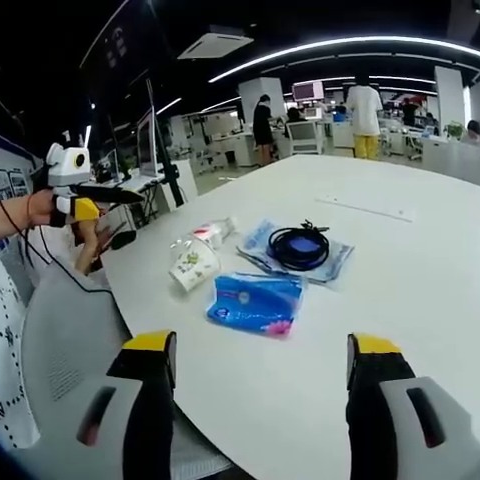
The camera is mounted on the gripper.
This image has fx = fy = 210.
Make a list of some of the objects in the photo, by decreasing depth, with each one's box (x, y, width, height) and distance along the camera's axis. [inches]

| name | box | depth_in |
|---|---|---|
| computer monitor | [304, 107, 18, 13] | 121.5 |
| gray office chair | [286, 121, 37, 34] | 110.0 |
| computer monitor | [292, 82, 32, 19] | 109.4 |
| computer monitor | [137, 107, 21, 70] | 24.7 |
| clear plastic bottle | [191, 217, 46, 32] | 17.5 |
| coiled black cable | [268, 220, 62, 51] | 15.6 |
| white paper cup | [169, 237, 51, 55] | 13.9 |
| blue tissue pack | [207, 273, 98, 63] | 11.6 |

